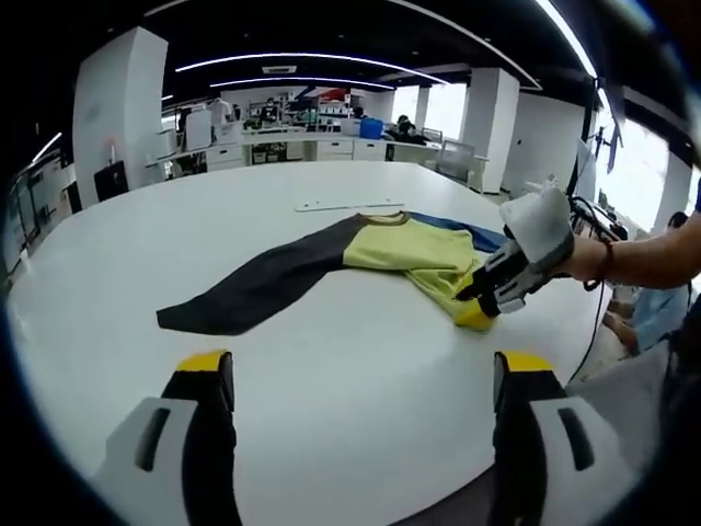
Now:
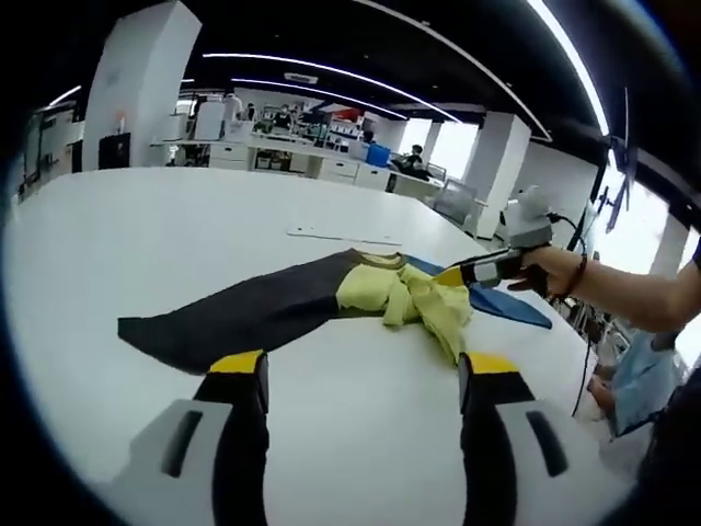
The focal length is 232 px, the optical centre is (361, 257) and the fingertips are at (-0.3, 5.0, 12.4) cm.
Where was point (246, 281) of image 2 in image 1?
[262, 254]
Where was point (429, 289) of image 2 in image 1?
[435, 240]
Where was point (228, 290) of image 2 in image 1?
[247, 265]
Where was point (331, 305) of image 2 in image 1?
[342, 261]
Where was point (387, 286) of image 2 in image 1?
[393, 241]
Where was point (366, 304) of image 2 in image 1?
[375, 258]
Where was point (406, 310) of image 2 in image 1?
[415, 260]
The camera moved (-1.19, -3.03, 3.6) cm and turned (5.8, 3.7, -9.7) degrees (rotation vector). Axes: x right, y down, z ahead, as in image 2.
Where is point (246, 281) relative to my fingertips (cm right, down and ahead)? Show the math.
In image 1: (262, 254)
Lens distortion: too large to triangulate
Estimated depth ~ 31.3 cm
Right of the camera ~ -17.0 cm
Down from the camera ~ 3.6 cm
Offset = (right, down, depth) - fingertips = (-17.0, 3.6, 31.3) - (-0.3, 5.0, 12.4) = (-16.7, -1.4, 18.9) cm
Between the fingers? no
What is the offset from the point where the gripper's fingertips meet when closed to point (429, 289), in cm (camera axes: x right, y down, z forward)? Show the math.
In image 1: (435, 240)
Lens distortion: too large to triangulate
Estimated depth ~ 34.0 cm
Right of the camera ~ 10.5 cm
Down from the camera ~ 5.0 cm
Offset = (right, down, depth) - fingertips = (10.5, 5.0, 34.0) - (-0.3, 5.0, 12.4) = (10.8, 0.0, 21.6) cm
Between the fingers? no
